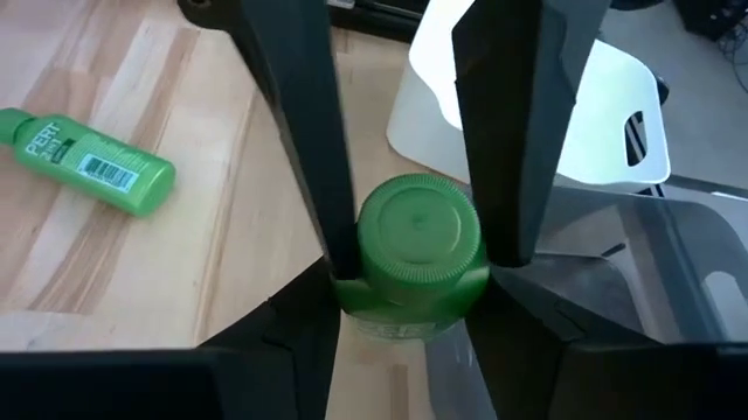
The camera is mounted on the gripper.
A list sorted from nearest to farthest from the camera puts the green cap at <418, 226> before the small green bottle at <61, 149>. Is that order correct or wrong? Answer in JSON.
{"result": "correct"}
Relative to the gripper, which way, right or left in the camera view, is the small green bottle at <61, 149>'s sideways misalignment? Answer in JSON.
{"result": "left"}
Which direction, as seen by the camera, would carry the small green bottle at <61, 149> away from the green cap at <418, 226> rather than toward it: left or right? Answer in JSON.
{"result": "left"}
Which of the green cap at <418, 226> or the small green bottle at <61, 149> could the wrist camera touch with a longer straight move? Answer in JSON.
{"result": "the small green bottle"}
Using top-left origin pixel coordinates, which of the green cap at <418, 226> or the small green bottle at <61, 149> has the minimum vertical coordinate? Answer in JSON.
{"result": "the small green bottle"}
